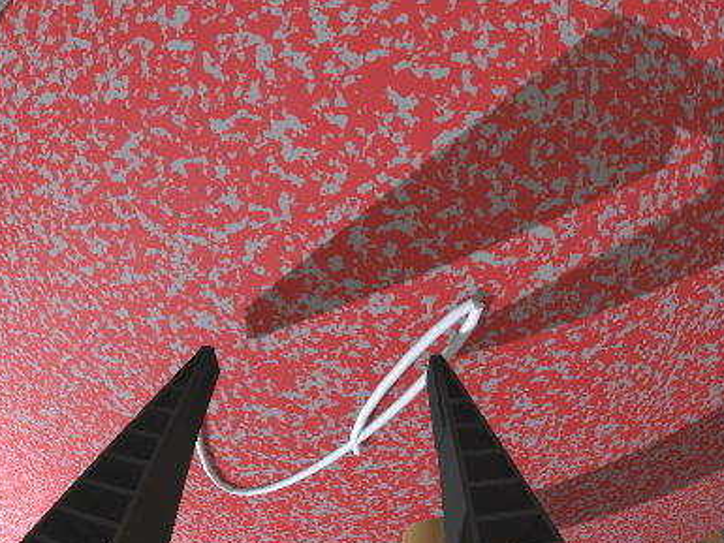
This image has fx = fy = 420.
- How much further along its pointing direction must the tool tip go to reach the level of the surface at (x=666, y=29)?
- 9 mm
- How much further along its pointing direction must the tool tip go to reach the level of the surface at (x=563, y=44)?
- 10 mm
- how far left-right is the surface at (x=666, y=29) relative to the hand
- right 93 mm
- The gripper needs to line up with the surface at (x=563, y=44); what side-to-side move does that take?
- right 60 mm
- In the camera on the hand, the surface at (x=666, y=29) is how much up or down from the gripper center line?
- up 105 mm
